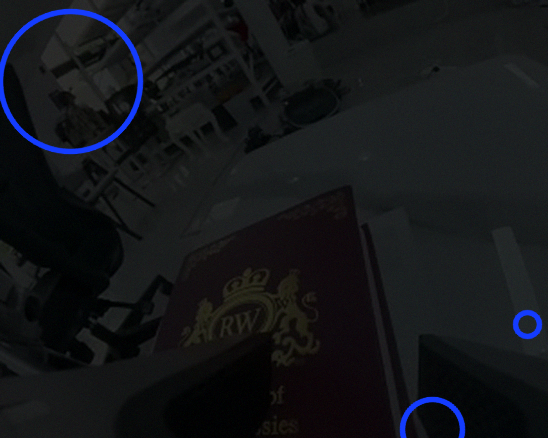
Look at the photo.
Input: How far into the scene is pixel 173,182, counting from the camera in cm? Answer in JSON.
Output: {"estimate_cm": 250}
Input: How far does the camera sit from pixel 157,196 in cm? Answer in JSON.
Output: {"estimate_cm": 251}
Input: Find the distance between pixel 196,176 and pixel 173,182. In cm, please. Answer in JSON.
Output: {"estimate_cm": 40}
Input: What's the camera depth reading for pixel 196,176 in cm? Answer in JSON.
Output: {"estimate_cm": 223}
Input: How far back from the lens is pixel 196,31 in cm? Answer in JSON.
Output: {"estimate_cm": 226}
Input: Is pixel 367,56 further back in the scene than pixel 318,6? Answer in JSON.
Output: {"estimate": false}
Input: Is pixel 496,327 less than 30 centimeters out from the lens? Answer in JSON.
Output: {"estimate": true}
